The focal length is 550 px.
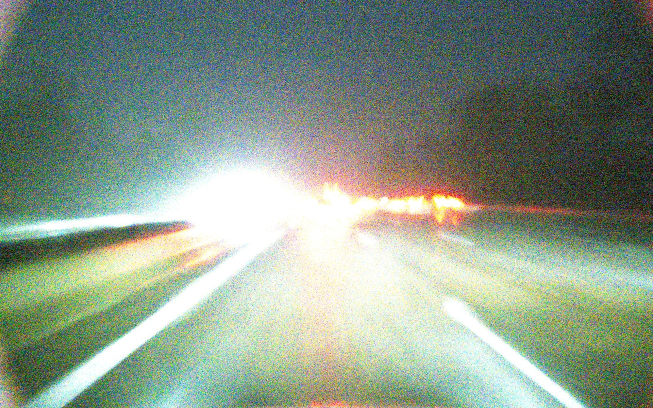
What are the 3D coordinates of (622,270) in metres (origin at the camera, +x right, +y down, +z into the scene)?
(6.42, 1.48, 12.13)

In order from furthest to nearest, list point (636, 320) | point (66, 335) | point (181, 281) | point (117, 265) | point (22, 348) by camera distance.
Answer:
point (181, 281) > point (117, 265) > point (636, 320) > point (66, 335) > point (22, 348)

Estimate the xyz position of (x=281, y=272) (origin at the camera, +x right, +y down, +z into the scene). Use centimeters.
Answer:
(-108, 146, 1178)

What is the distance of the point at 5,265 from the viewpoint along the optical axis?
659 centimetres

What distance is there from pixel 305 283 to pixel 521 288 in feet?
12.7

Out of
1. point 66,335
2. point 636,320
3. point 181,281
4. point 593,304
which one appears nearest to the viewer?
point 66,335

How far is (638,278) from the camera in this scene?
11136 mm

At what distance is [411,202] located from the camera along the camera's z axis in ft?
262

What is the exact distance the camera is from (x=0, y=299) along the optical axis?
5679 millimetres

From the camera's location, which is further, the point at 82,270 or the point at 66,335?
the point at 82,270

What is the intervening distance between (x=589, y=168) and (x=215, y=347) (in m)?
63.0

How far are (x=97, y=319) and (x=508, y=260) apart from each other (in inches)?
406

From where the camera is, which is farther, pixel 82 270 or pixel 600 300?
pixel 600 300

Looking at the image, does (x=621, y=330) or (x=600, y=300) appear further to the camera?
(x=600, y=300)

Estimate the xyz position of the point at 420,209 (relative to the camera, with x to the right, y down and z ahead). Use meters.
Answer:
(12.94, 1.22, 79.69)

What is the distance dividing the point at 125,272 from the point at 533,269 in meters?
8.57

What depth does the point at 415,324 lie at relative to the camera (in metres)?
6.80

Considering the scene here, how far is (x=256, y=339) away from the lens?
20.0 feet

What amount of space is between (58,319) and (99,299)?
1.34 m

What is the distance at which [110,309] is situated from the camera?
7.97 meters

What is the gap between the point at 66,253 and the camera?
24.5 feet

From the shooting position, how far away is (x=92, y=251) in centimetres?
814

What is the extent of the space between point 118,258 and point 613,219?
1308 inches
